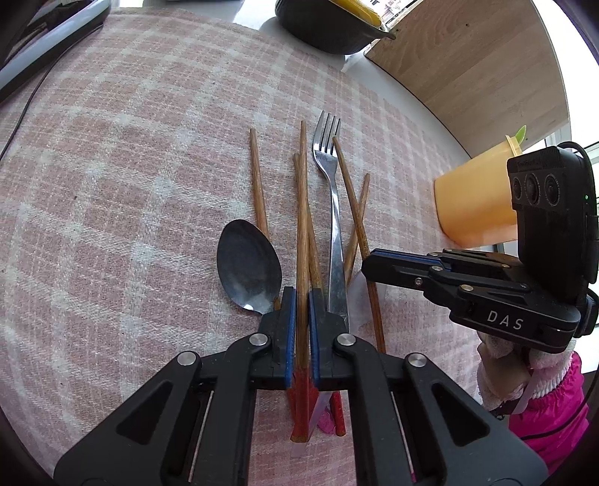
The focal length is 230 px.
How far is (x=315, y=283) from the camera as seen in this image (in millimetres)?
142

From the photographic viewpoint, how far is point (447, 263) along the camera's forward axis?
14.0 cm

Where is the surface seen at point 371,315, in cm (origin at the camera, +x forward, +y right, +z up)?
(17.1, 5.7, -6.3)

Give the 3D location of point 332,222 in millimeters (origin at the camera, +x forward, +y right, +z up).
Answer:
(165, 23, 10)

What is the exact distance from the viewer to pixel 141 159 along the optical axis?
0.110 metres

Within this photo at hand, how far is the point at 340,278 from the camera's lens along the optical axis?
0.496 ft

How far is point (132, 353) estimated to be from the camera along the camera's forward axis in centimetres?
8.6

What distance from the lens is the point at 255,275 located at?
0.394 feet

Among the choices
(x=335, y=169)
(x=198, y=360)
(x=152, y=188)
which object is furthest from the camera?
(x=335, y=169)

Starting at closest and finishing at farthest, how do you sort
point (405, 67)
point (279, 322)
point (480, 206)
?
point (279, 322) < point (480, 206) < point (405, 67)

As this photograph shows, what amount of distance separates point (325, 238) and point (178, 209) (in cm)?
10.0

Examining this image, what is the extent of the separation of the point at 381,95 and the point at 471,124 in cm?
33.2

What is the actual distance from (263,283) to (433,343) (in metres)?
0.215

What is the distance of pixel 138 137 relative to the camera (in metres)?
0.110

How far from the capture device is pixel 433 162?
307mm

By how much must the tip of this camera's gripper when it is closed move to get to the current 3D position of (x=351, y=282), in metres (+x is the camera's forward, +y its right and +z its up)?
(0.036, 0.038, 0.000)

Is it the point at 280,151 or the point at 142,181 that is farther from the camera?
the point at 280,151

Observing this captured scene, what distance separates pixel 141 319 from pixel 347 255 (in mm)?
142

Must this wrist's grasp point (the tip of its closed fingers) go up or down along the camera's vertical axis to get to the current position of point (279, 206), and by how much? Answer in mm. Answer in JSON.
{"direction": "up", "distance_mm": 55}

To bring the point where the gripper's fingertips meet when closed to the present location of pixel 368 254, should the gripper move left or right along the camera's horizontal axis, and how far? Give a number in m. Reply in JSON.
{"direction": "right", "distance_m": 0.048}

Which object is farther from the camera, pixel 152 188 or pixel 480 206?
pixel 480 206

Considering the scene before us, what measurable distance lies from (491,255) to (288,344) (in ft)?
0.540

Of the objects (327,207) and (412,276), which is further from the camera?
(327,207)

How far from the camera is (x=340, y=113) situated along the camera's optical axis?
0.694ft

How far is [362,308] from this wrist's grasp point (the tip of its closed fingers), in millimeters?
65

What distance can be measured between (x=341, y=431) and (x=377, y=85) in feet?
1.403

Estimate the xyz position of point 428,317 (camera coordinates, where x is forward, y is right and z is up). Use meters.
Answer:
(0.213, 0.140, -0.089)
